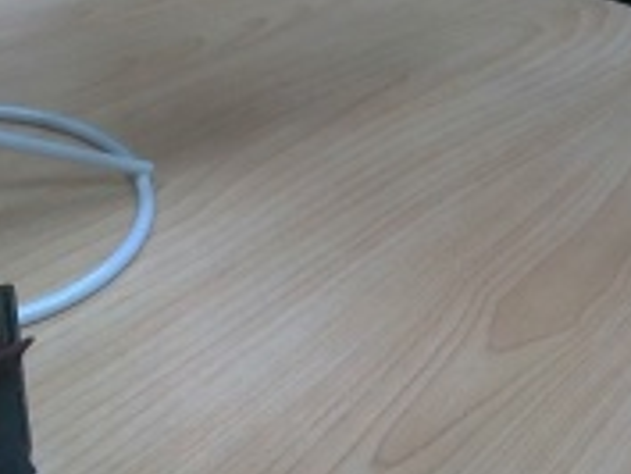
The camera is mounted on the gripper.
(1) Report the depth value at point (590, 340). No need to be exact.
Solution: 9 in
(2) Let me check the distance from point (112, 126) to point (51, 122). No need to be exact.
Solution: 1 in
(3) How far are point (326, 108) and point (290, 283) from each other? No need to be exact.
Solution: 5 in
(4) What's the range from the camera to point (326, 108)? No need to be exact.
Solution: 14 in
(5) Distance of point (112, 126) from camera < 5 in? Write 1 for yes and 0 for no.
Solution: 0
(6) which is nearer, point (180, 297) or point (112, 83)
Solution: Point (180, 297)
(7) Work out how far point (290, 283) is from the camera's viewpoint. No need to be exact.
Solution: 9 in
